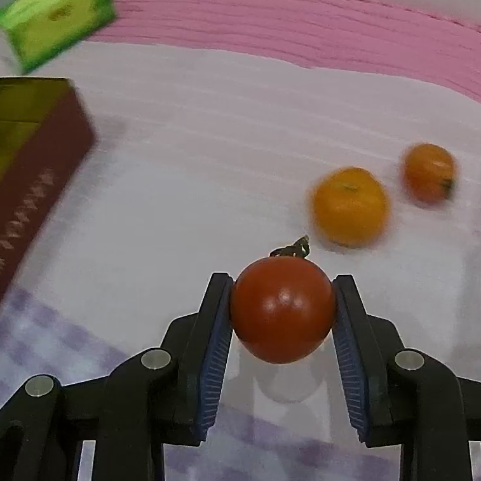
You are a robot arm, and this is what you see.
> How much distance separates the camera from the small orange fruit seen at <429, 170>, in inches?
7.8
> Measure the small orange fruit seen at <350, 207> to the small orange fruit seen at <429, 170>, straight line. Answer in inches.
2.1
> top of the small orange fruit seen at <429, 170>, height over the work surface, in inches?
1.0
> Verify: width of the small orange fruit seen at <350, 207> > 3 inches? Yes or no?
no
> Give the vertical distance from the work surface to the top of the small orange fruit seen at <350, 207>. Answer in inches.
1.1
